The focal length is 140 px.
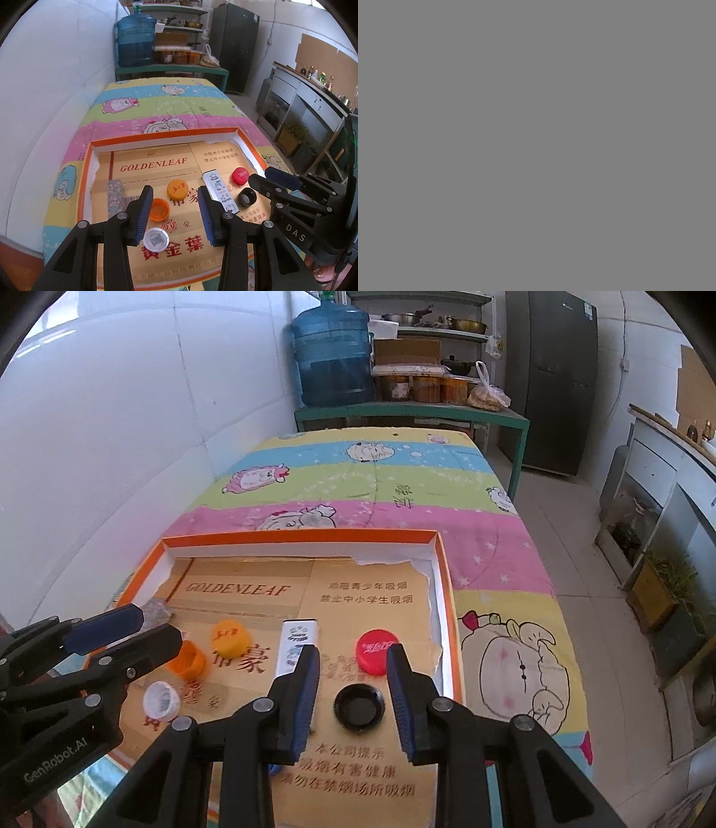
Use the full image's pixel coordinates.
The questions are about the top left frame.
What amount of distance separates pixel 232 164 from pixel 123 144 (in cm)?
20.2

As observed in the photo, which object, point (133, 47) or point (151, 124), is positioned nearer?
point (151, 124)

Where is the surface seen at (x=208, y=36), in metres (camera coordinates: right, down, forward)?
(0.443, -1.603, 1.350)

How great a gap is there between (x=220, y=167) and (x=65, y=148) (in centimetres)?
33.2

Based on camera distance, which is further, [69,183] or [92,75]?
[92,75]

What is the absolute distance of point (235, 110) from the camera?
1.346 ft

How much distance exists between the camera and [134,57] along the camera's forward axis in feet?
2.378

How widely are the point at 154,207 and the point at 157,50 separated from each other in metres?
0.973

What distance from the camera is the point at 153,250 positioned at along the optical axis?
0.130 meters

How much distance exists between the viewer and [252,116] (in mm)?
1482

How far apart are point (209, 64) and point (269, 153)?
859 mm

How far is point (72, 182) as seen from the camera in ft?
0.615

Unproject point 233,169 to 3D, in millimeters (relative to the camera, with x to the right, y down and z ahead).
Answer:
(103, 28, 234)

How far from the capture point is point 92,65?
365 mm

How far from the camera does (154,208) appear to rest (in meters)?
0.172

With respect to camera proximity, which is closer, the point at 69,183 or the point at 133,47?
the point at 69,183

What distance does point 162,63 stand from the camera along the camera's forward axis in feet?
2.676
